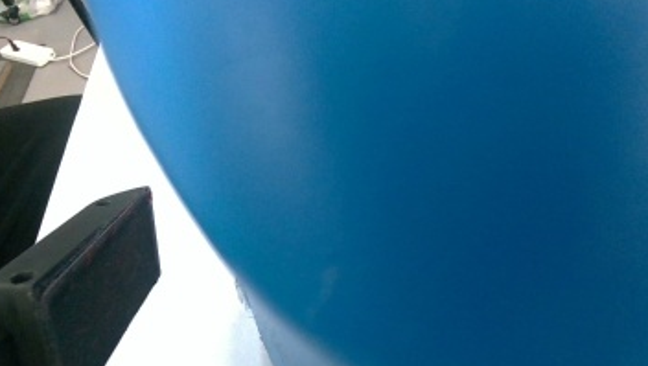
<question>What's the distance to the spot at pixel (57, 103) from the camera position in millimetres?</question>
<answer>384 mm</answer>
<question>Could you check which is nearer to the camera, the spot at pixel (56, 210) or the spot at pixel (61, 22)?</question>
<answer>the spot at pixel (56, 210)</answer>
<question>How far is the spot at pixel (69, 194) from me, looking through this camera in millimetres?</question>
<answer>217 mm</answer>
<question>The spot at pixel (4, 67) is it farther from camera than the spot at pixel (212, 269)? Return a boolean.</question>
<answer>true</answer>
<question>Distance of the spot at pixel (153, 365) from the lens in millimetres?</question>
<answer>159 mm</answer>
